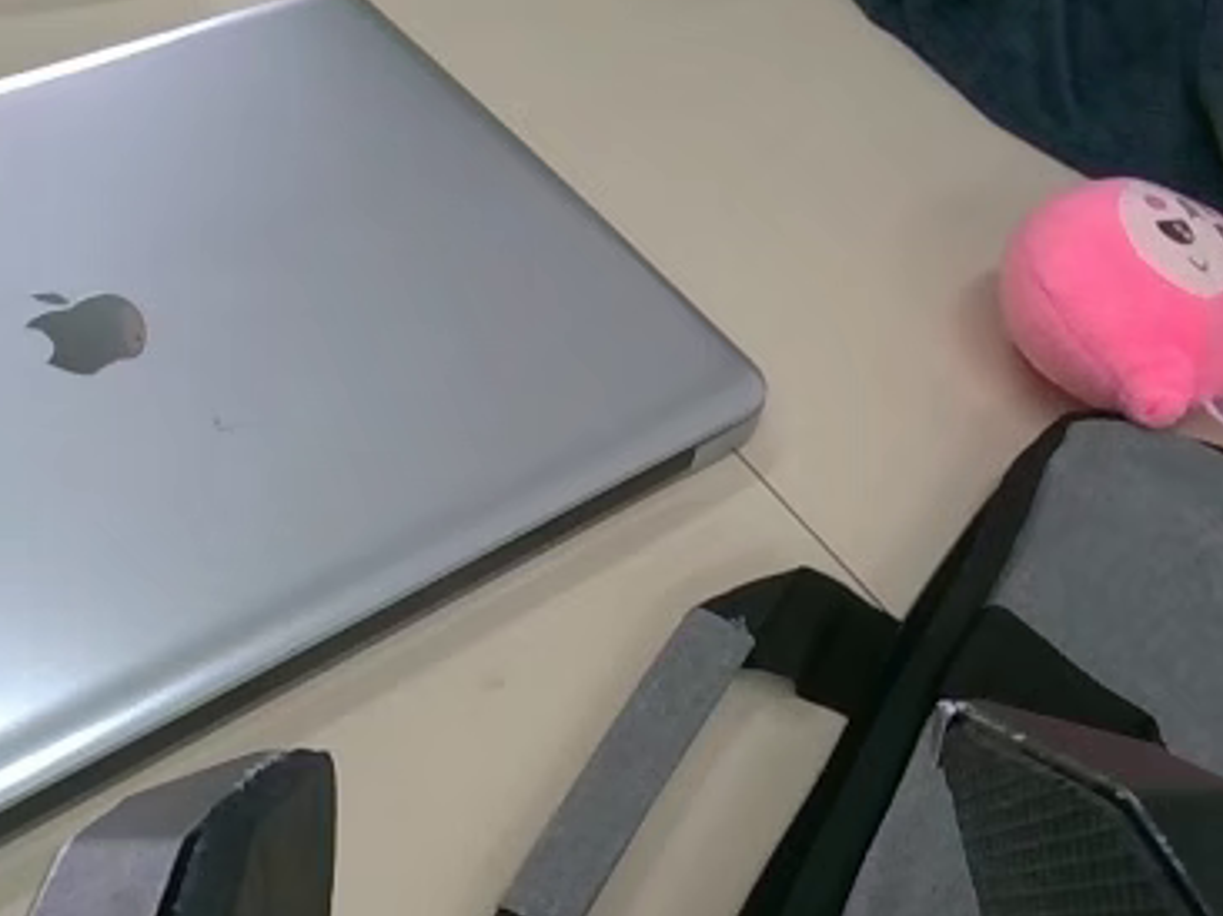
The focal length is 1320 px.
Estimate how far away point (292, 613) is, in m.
0.316
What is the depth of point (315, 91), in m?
0.425
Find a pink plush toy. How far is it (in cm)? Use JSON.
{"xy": [1141, 295], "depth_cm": 38.1}
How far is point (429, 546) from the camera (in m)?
0.332
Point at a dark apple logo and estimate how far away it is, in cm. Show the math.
Location: (98, 329)
Edge pixels: (48, 334), (145, 334)
Size in pixels = 145 − 48 = 97 px
Actual size ≈ 2.6 cm
Distance from the camera = focal length × actual size / size in pixels = 1320 × 2.6 / 97 = 35.4 cm
